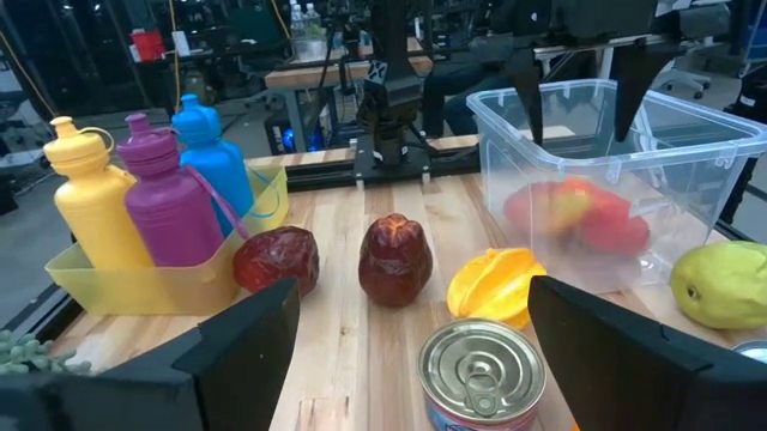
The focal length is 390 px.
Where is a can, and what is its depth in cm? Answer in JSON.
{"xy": [481, 363], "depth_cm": 26.7}
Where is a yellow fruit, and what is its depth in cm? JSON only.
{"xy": [720, 271], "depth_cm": 29.5}
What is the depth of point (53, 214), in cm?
286.8
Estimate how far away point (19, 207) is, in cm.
305.1
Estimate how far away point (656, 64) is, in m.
0.300
